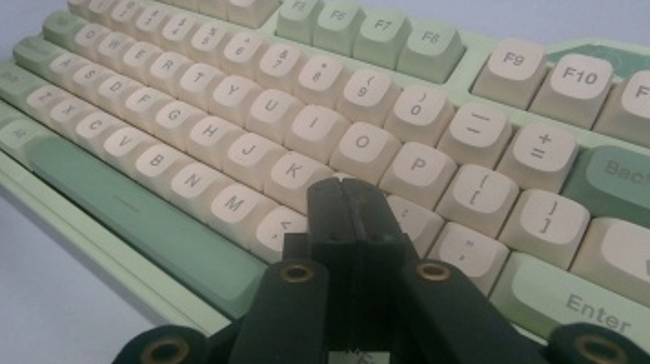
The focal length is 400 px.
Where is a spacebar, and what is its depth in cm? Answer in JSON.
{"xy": [212, 266], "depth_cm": 11.6}
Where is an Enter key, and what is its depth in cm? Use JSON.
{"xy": [541, 297], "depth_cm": 9.2}
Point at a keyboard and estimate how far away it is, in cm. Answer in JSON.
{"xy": [159, 122], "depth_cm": 14.6}
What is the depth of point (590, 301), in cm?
9.1
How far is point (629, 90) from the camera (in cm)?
10.8
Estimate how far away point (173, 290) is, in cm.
12.0
